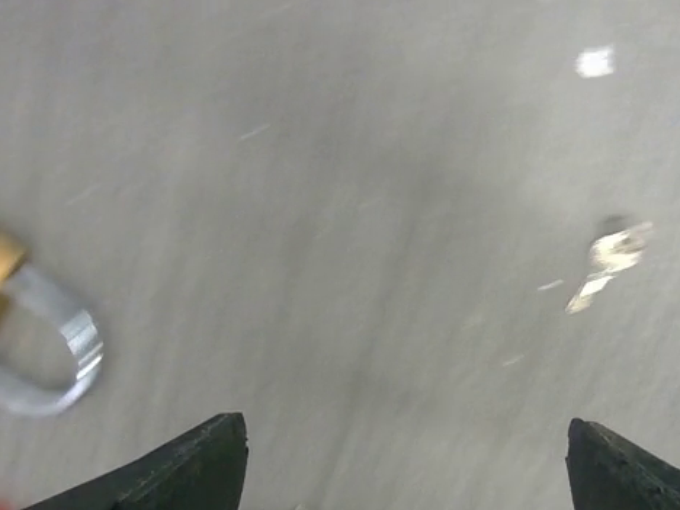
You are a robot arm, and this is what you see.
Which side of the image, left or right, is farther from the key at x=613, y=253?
left
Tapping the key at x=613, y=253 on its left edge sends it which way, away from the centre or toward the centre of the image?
away from the centre
